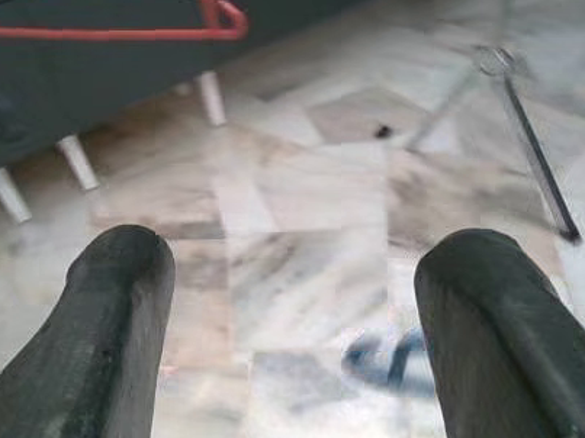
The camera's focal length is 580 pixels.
In the real scene, point column 434, row 124 and point column 267, row 235 are separated by 0.43m, point to point.
In the real scene, point column 257, row 186 and point column 128, row 319 are separated by 1.28m, point to point.
In camera coordinates, point column 566, row 206 has a depth of 1.08m.
Of the two, point column 257, row 186 and point column 517, row 124, the one nearest the camera is point column 517, row 124.
In the real scene, point column 566, row 206 and point column 517, row 124 are separated by 0.17m, point to point.
The distance between the lens and point column 394, row 176 is 1.30m.
